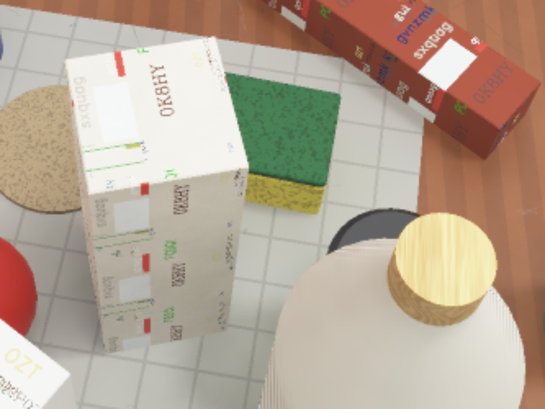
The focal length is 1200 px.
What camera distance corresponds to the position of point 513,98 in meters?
0.717

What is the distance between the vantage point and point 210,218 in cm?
54.2

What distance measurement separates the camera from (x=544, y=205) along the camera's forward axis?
28.75 inches

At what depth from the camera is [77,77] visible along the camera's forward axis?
520 mm

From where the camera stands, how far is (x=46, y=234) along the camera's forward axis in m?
0.692

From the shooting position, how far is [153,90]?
0.520 m

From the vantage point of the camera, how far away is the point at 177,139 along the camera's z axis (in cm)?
50.9

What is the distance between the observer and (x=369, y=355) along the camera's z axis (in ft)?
1.269
